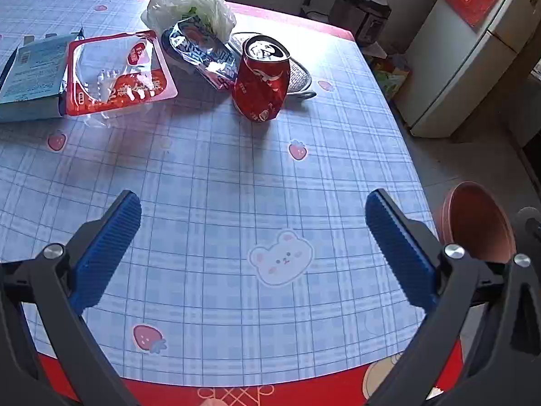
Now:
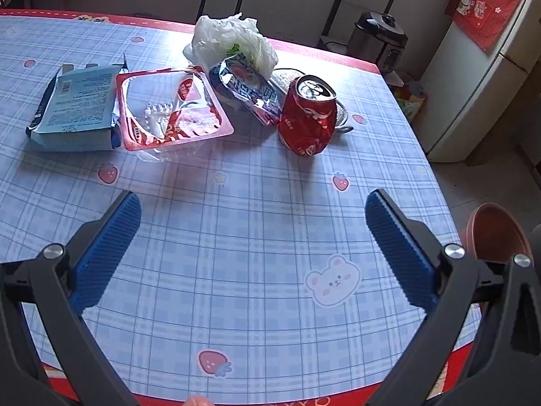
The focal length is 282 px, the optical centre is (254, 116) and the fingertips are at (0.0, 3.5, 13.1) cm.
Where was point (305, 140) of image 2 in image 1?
[258, 104]
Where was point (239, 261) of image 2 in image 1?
[178, 232]
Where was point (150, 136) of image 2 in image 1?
[93, 101]
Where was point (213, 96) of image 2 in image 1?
[162, 59]
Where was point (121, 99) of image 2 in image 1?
[71, 65]
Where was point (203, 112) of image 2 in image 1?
[150, 75]
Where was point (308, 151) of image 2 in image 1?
[261, 116]
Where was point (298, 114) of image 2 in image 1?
[251, 76]
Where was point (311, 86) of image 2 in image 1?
[262, 47]
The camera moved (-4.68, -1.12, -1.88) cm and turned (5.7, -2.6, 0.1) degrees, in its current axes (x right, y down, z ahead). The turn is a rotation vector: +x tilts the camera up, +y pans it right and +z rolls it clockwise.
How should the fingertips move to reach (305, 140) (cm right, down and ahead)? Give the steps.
Match in image 1: (258, 104)
Lens distortion: small
Without the rotation = (258, 104) rotated by (-5.7, 2.6, -0.1) degrees = (271, 132)
Disparity in x = 271 - 305 = -34 px
Pixels from centre = 271 - 254 = 17 px
Depth = (focal length * move right - pixels from centre * move ahead) / disparity = (282 * (-4.68) - 17 * (-1.88)) / (-34) = (-1319.76 - (-31.96)) / (-34) = -1287.8 / (-34) = 37.9 cm
Right of the camera = (x - centre x) * depth / focal length = (305 - 254) * 37.9 / 282 = 6.9 cm
Down from the camera = (y - centre y) * depth / focal length = (140 - 116) * 37.9 / 282 = 3.2 cm
Offset = (right, down, depth) - fingertips = (6.9, 3.2, 37.9) - (0.0, 3.5, 13.1) = (6.9, -0.3, 24.8) cm
If I closed now, would that point be between the fingertips? no
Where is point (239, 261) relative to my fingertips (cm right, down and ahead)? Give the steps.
Match in image 1: (178, 232)
Lens distortion: too large to triangulate
Depth: about 25.7 cm
Right of the camera: about -1.6 cm
Down from the camera: about 14.7 cm
Offset = (right, down, depth) - fingertips = (-1.6, 14.7, 25.7) - (0.0, 3.5, 13.1) = (-1.6, 11.2, 12.6) cm
If I closed now, would that point be between the fingertips? no
